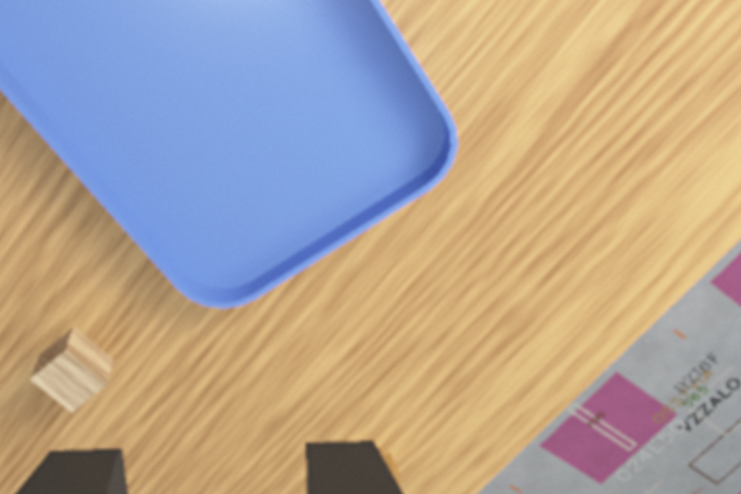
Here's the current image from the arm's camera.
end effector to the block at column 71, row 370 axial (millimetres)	241
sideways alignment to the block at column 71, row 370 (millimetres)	left 89
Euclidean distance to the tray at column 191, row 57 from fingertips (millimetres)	257
